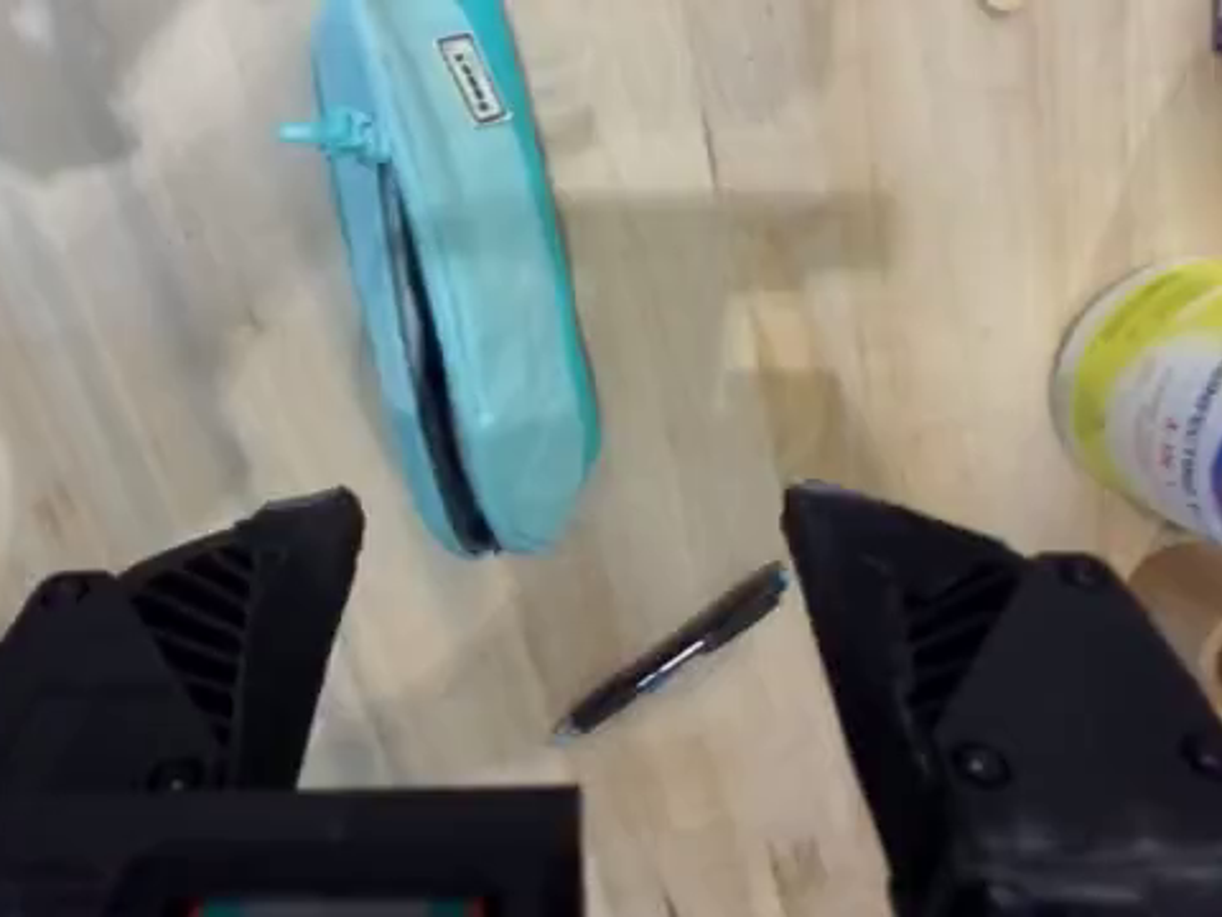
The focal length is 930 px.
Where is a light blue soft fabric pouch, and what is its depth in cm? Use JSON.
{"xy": [421, 131], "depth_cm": 30.6}
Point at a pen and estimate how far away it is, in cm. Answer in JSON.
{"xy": [749, 599], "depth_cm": 44.4}
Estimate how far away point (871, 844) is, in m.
0.494
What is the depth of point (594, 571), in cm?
44.8
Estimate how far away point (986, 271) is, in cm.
40.8
